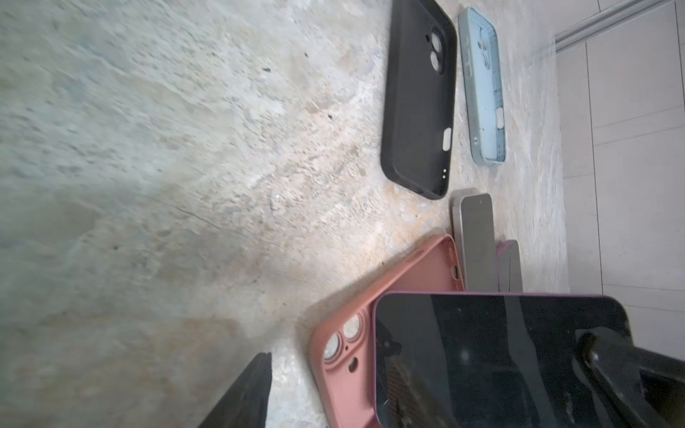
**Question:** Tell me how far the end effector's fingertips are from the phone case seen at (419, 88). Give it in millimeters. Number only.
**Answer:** 196

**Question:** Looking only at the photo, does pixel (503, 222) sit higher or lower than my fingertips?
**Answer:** higher

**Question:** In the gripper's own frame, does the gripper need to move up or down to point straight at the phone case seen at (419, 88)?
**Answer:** up

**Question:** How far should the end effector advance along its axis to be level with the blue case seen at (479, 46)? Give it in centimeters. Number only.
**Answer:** 26.5

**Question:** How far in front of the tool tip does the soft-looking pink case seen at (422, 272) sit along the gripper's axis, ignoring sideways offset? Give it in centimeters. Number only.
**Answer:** 8.2

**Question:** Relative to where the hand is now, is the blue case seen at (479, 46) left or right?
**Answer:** right

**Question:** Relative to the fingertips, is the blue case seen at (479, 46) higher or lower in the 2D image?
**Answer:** higher

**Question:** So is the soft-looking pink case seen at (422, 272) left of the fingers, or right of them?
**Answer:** right

